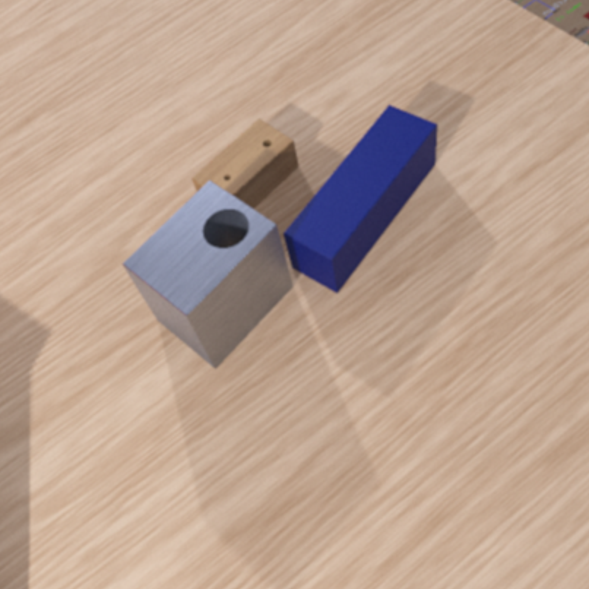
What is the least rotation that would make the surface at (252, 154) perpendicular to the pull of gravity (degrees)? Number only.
0
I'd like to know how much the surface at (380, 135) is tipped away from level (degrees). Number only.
0
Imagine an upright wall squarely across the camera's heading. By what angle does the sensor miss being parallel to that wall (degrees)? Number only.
60
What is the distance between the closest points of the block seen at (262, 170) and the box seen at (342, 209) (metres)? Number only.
0.044
